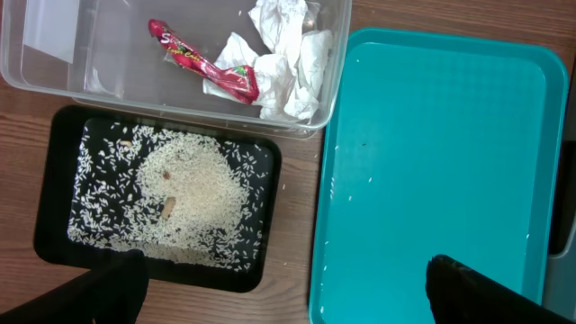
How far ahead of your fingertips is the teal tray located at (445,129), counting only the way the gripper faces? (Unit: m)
The teal tray located at (445,129) is 0.296 m ahead.

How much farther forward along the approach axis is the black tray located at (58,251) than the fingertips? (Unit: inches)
Still 8.3 in.

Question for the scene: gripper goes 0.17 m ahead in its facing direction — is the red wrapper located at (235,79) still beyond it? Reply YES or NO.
YES

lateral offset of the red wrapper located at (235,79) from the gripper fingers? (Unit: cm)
Just about 6.3 cm to the left.

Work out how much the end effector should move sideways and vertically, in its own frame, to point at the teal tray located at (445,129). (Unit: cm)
Aligning the claw with the teal tray located at (445,129) in gripper coordinates takes 20.6 cm to the right and 5.7 cm down.

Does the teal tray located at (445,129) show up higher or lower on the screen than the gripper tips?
In the photo, the teal tray located at (445,129) appears higher than the gripper tips.

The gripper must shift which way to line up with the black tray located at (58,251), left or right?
I'd say left.

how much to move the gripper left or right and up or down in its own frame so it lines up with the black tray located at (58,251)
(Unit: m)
The sideways and vertical offset from the gripper's axis to the black tray located at (58,251) is 0.295 m to the left and 0.193 m down.

